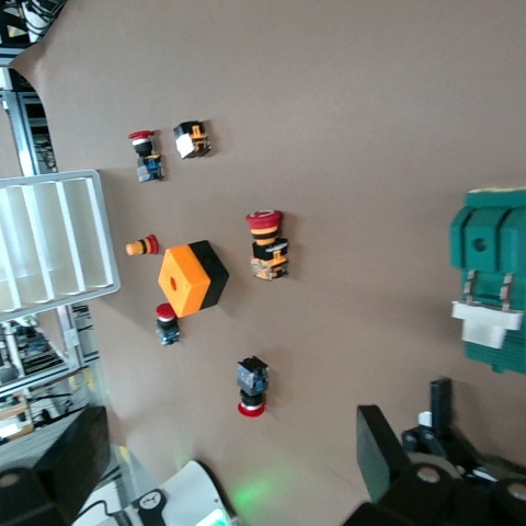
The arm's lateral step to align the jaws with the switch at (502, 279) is 16.2 centimetres to the right.
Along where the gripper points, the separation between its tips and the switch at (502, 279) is 10.2 centimetres.
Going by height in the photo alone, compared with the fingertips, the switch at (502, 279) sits higher.
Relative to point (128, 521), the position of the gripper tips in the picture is higher.
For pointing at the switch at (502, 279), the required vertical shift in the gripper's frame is up.
